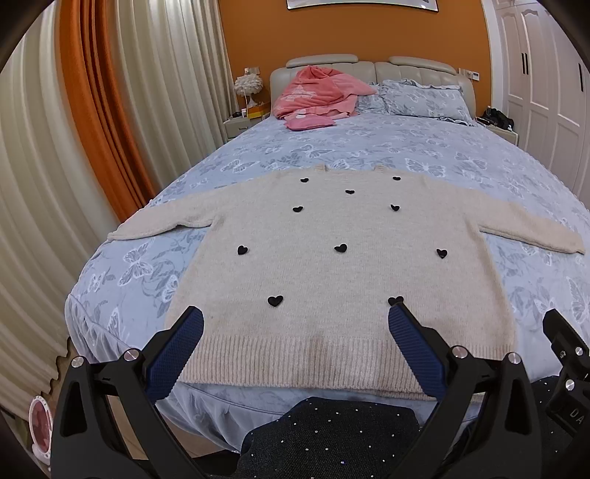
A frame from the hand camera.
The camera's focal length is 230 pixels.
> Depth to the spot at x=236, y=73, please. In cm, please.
189.0 centimeters.
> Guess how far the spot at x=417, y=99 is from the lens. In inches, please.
45.5 inches.
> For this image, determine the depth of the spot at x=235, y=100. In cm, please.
204.2 centimeters.
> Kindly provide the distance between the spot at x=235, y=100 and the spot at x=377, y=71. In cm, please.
146.4 centimeters.
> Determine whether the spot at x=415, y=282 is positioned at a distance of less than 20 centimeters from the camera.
Nope.
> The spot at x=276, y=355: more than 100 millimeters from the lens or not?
Yep.
